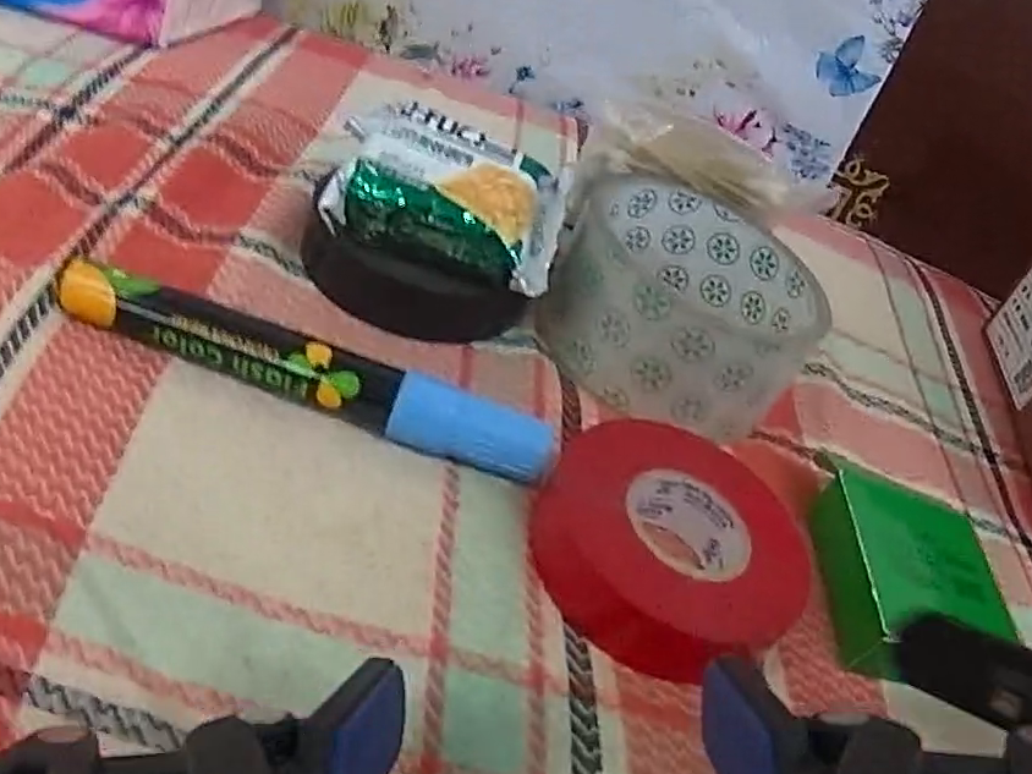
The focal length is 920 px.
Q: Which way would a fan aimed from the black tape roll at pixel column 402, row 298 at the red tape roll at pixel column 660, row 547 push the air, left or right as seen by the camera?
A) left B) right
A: B
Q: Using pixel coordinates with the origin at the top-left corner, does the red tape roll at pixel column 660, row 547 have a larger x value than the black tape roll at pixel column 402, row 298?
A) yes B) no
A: A
